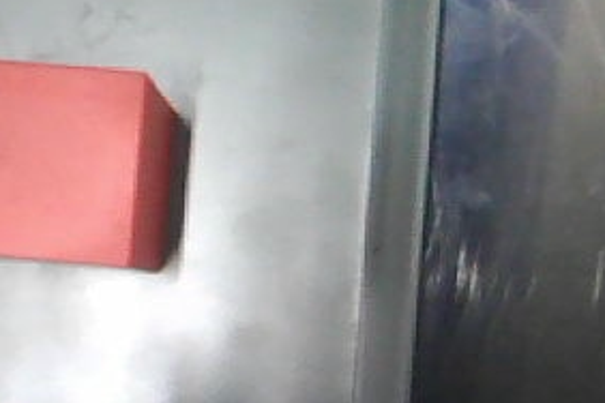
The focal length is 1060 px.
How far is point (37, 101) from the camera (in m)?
0.189
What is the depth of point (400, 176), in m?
0.224
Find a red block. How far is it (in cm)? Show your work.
Pixel: (54, 172)
Edge pixels: (49, 258), (65, 66)
Apparent size = sqrt((65 - 49)^2 + (258 - 66)^2) = 193 px
True size ≈ 3.5 cm
Depth = focal length * true size / apparent size = 1060 * 3.5 / 193 = 19.2 cm
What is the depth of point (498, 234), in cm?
22.3
